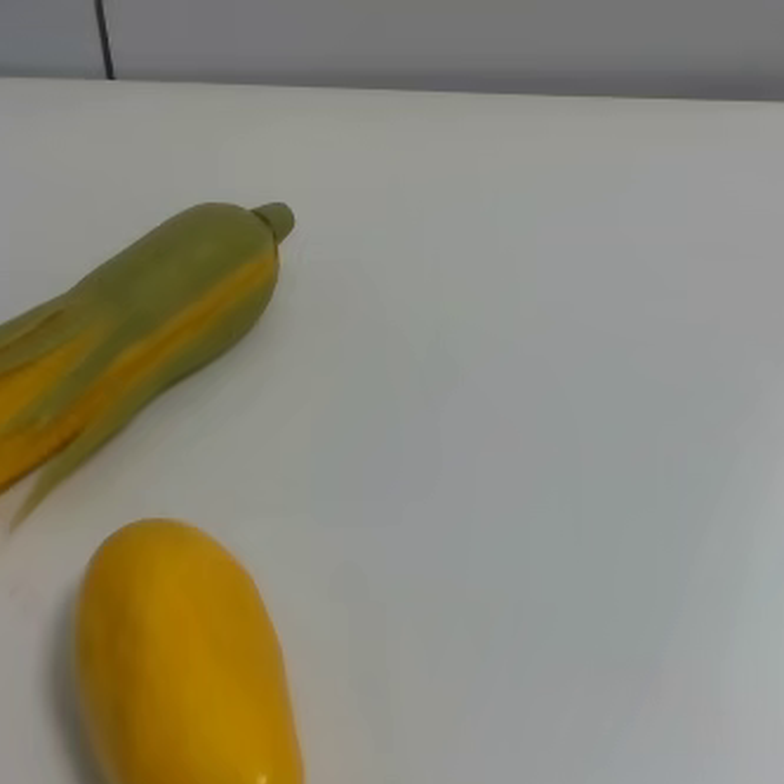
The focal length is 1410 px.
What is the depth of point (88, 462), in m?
0.48
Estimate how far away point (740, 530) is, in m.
0.48
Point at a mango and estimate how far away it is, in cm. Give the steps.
Location: (187, 691)
Opposite edges: (78, 714), (286, 675)
Apparent size = sqrt((286 - 78)^2 + (714 - 675)^2) = 212 px
Actual size: about 5.9 cm
Distance = focal length * actual size / apparent size = 1410 * 5.9 / 212 = 39.2 cm
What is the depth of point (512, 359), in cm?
53.1
